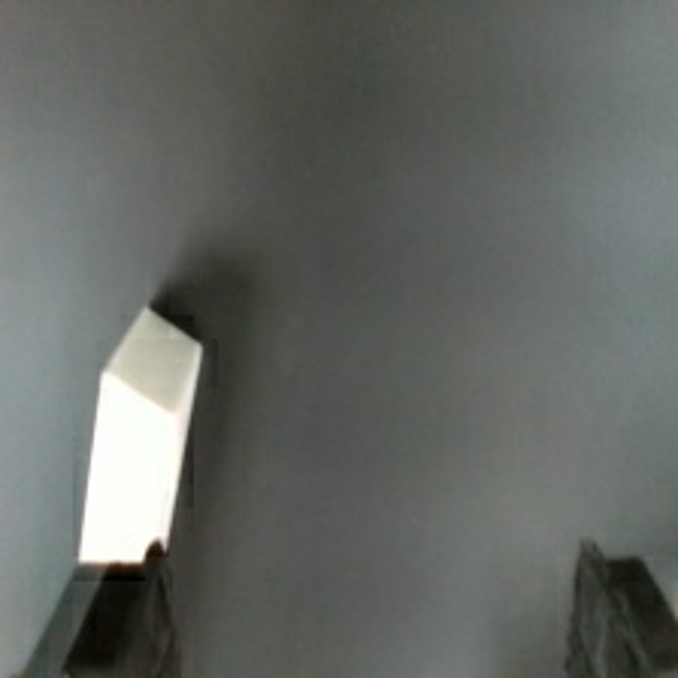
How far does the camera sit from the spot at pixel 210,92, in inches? About 6.0 inches
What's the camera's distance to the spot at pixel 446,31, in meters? About 0.145 meters
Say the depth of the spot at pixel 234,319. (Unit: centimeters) About 16.6 centimeters
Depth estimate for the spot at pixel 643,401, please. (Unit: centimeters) About 16.5 centimeters
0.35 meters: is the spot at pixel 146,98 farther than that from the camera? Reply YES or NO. NO
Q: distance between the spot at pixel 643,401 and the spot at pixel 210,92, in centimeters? About 15.6 centimeters
